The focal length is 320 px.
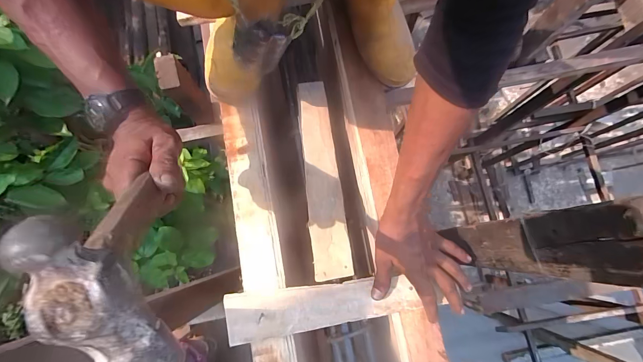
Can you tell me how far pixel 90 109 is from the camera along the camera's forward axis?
332 millimetres

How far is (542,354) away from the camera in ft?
5.70

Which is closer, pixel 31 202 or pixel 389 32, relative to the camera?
pixel 389 32

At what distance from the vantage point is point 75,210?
106.8cm

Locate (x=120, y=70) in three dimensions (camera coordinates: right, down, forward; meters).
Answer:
(-0.216, -0.119, 0.338)

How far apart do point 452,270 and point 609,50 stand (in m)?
1.13

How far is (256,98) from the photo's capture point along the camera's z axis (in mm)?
535

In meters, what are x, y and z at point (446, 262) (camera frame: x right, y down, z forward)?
(0.178, 0.117, 0.449)

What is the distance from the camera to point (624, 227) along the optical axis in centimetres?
23.8

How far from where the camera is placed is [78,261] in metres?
0.13

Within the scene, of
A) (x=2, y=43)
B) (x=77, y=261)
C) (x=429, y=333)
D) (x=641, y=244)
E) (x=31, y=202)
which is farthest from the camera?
(x=31, y=202)

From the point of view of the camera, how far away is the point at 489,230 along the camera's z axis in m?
0.44

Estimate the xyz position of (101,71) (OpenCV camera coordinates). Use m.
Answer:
(-0.226, -0.112, 0.324)

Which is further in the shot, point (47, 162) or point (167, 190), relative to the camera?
point (47, 162)

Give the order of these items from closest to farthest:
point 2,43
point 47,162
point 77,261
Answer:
point 77,261
point 2,43
point 47,162

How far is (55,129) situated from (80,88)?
1.06 meters

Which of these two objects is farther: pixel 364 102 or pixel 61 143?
pixel 61 143

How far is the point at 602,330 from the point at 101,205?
2.78m

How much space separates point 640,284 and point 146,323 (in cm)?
33.3

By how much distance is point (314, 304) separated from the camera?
46.6 centimetres

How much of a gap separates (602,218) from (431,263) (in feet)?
0.71

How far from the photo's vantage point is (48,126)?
3.640 feet

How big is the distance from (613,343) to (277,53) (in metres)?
2.38
